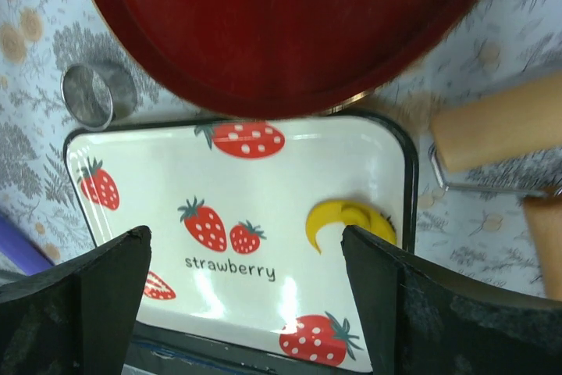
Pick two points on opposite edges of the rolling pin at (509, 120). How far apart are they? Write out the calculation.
Actual size ≈ 3.7 cm
Edges: (501, 92), (520, 154)
Size in pixels = √((520 − 501)² + (154 − 92)²) = 65 px
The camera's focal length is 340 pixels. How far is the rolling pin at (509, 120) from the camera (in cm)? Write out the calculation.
Distance from the camera = focal length × actual size / size in pixels = 340 × 3.7 / 65 = 19.4 cm
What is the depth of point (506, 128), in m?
0.18
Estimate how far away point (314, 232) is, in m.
0.30
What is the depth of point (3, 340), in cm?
6.1
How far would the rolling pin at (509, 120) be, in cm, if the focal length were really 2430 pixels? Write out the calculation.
Distance from the camera = focal length × actual size / size in pixels = 2430 × 3.7 / 65 = 138.3 cm
